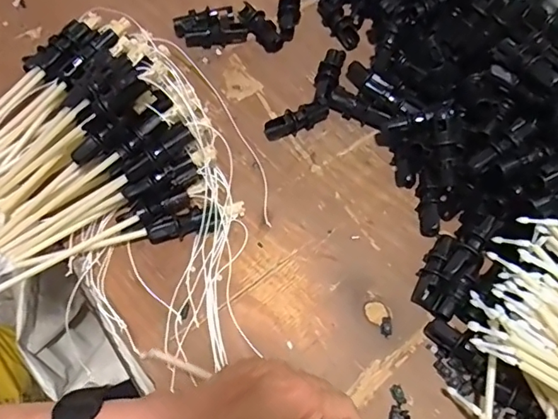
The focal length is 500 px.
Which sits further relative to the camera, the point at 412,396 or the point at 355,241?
the point at 355,241

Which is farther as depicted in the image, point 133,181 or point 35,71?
point 35,71

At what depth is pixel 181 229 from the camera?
0.445m

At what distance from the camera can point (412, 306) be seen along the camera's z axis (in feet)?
1.446

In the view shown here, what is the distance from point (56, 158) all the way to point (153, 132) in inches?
3.45

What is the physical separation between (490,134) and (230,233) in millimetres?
254

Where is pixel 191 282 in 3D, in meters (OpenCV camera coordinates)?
(-0.076, 0.064, 0.438)

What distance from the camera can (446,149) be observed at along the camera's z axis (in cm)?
45.3

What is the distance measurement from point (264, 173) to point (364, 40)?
0.203 m

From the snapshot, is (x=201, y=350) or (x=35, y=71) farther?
(x=35, y=71)

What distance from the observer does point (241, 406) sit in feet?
0.960

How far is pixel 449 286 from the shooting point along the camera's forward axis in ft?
1.399

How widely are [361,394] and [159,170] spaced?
0.253 meters

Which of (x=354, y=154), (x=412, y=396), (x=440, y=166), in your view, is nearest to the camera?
(x=412, y=396)

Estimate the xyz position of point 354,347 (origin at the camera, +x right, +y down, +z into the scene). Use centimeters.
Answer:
(6.4, 11.7, 42.4)

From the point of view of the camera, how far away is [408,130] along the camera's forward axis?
47.9 cm

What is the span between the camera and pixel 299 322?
0.431 metres

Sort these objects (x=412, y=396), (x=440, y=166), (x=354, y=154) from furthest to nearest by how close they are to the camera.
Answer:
(x=354, y=154)
(x=440, y=166)
(x=412, y=396)

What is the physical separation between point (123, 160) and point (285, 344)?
21.2 centimetres

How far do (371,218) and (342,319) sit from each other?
0.103 metres

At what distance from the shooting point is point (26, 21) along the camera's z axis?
559 mm

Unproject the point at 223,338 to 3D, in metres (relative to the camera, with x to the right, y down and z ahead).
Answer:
(-0.047, 0.109, 0.423)

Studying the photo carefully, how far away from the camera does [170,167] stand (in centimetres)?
43.5
